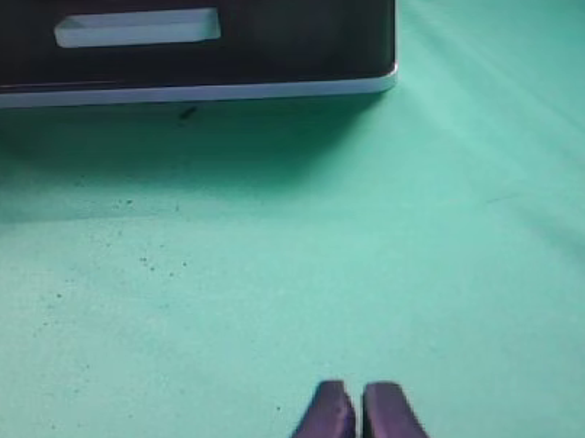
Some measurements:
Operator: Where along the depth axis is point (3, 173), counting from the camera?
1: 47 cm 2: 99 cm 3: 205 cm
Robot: 1
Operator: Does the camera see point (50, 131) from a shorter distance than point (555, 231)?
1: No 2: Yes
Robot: 1
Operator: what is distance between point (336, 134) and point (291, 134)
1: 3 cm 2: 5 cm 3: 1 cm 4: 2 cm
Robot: 1
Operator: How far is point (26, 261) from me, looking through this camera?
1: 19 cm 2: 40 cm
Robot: 2
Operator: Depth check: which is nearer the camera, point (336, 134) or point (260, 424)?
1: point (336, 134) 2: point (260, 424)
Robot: 2
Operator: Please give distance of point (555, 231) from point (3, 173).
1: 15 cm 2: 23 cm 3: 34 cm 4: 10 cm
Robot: 3
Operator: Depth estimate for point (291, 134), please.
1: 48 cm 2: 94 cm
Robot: 1
